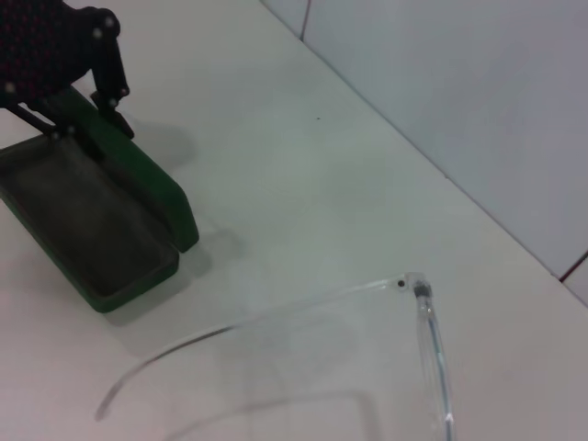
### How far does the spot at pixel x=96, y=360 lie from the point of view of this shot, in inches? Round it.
approx. 15 in

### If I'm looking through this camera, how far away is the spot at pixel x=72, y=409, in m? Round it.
approx. 0.36 m

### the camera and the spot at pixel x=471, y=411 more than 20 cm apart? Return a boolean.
true

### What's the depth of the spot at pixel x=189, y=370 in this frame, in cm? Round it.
approx. 40 cm

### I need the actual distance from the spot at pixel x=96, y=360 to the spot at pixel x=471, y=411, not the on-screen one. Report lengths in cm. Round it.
approx. 28 cm

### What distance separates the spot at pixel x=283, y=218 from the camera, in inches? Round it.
approx. 21 in

